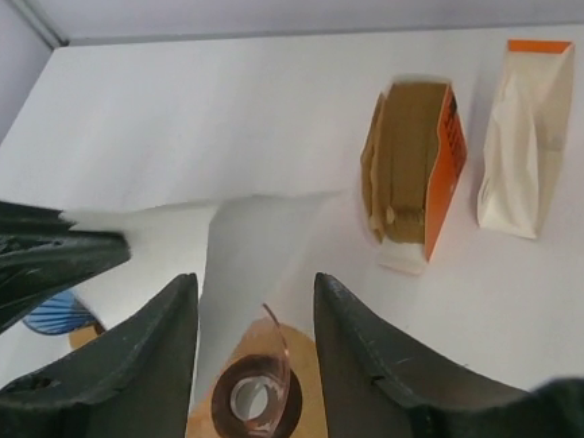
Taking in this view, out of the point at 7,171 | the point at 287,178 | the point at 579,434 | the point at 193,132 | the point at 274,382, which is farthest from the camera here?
the point at 7,171

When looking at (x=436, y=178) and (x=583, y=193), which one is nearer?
(x=436, y=178)

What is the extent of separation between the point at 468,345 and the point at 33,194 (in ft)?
2.047

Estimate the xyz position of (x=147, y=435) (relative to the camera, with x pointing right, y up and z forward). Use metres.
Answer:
(-0.023, -0.035, 0.082)

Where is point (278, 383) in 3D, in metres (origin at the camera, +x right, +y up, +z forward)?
(-0.010, -0.116, 0.370)

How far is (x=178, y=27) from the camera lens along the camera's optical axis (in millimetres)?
832

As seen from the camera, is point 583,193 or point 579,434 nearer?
point 579,434

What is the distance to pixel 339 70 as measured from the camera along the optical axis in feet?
2.285

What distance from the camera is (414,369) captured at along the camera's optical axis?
8.2cm

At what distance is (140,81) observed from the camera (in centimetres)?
80.4

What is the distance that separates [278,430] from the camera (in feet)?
1.161

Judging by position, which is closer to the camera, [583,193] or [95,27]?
[583,193]

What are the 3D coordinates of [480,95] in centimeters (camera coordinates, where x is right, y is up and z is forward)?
(21.5, 14.2, 61.6)

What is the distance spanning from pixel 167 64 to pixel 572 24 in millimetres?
544

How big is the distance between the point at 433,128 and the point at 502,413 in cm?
46.4

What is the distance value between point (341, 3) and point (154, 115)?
30.2 cm

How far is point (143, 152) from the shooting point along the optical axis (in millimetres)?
727

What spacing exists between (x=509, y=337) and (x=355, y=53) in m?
0.409

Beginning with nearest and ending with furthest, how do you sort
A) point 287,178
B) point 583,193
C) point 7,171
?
point 583,193 → point 287,178 → point 7,171

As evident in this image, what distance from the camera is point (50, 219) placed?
14.9 centimetres

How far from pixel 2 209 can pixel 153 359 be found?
8.0 cm

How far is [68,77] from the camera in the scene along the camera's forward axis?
2.838 ft

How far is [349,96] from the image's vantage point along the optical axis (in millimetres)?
669
